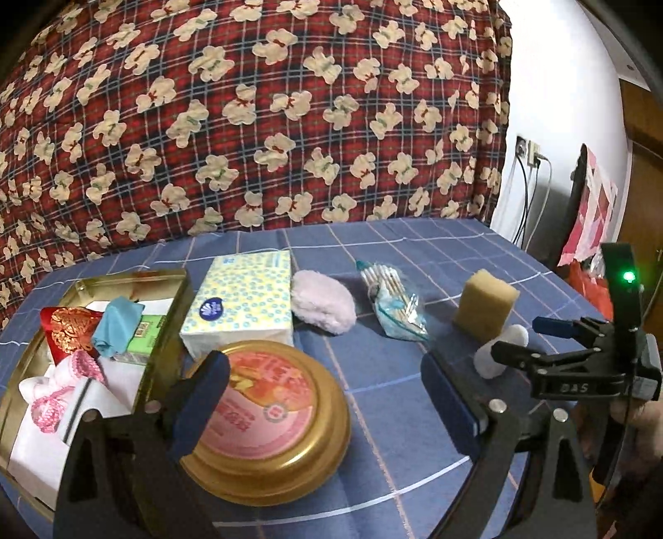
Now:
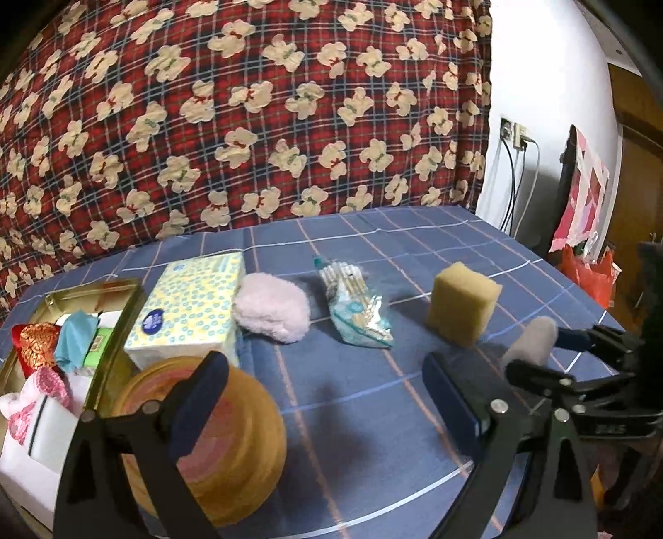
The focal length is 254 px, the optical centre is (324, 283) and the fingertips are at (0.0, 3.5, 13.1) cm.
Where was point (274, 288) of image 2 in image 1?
[324, 285]
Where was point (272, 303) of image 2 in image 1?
[327, 297]
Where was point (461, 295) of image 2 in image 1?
[486, 298]
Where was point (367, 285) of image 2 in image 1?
[404, 286]
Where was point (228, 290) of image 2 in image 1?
[285, 283]
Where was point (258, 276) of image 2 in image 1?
[309, 273]
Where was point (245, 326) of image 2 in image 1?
[300, 316]
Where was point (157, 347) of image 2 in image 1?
[219, 333]
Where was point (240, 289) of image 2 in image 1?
[294, 283]
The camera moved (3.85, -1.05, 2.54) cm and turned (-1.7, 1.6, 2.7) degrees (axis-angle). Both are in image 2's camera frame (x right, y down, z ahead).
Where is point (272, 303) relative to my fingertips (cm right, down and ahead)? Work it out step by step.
In image 1: (327, 297)
Lens distortion: small
With the camera's turn undone = (327, 297) rotated by (1.7, -1.6, -2.7) degrees = (320, 289)
Disparity in x = 320 - 272 = 48 px
Pixels from centre = 320 - 324 = -4 px
Depth = (focal length * move right - pixels from centre * move ahead) / disparity = (254 * 3.85 - (-4) * 2.54) / 48 = (977.9 - (-10.16)) / 48 = 988.06 / 48 = 20.6 cm
Right of the camera = (x - centre x) * depth / focal length = (272 - 324) * 20.6 / 254 = -4.2 cm
Down from the camera = (y - centre y) * depth / focal length = (303 - 283) * 20.6 / 254 = 1.6 cm
Offset = (right, down, depth) - fingertips = (-4.2, 1.6, 20.6) - (0.0, 3.5, 13.1) = (-4.2, -1.9, 7.5) cm
Would the fingertips close on that exact spot? no
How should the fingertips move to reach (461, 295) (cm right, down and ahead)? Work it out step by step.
In image 1: (486, 298)
Lens distortion: too large to triangulate
Depth ≈ 19.3 cm
Right of the camera ≈ 11.7 cm
Down from the camera ≈ 1.0 cm
Offset = (right, down, depth) - fingertips = (11.7, 1.0, 19.3) - (0.0, 3.5, 13.1) = (11.7, -2.5, 6.2) cm
Would the fingertips close on that exact spot? no
